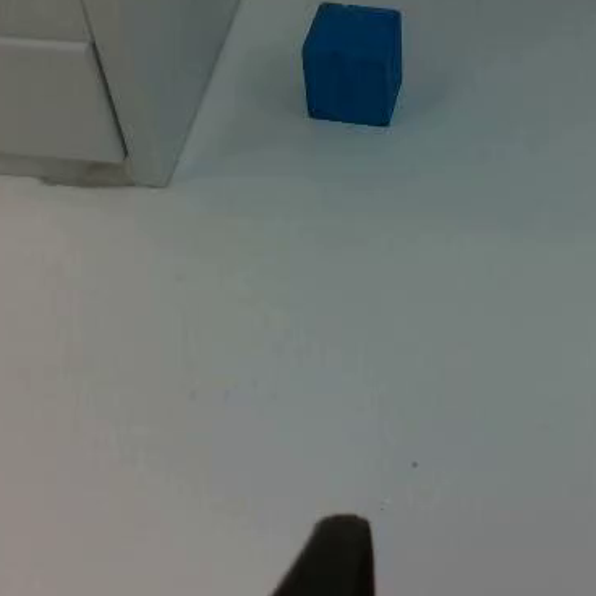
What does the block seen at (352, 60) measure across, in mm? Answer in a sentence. The physical width of the block seen at (352, 60) comes out to 58 mm.
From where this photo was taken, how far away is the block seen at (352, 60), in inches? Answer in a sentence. The camera is separated from the block seen at (352, 60) by 22.4 in.
